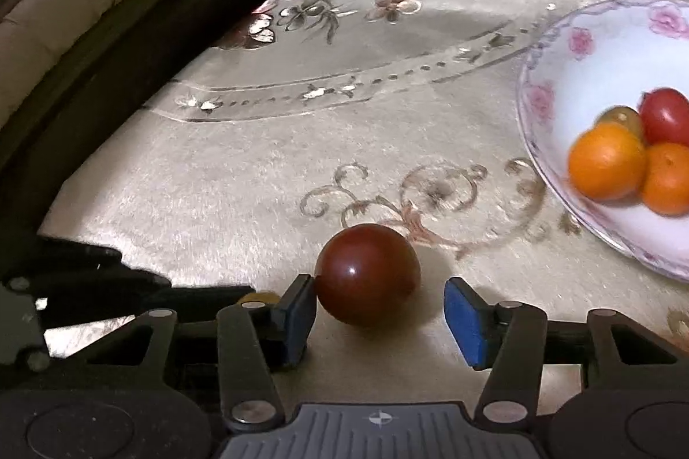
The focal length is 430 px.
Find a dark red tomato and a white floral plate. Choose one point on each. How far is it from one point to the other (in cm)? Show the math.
Dark red tomato: pixel (368, 273), depth ≈ 12.9 cm
White floral plate: pixel (687, 53), depth ≈ 19.4 cm
Offset in the image plane ≈ 20.8 cm
Depth offset = 19.4 − 12.9 = 6.5 cm
Straight-line distance = √(offset in the image plane² + depth offset²) = √(20.8² + 6.5²) = 21.8 cm
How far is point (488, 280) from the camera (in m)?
0.171
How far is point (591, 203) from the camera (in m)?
0.156
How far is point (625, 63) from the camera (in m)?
0.206
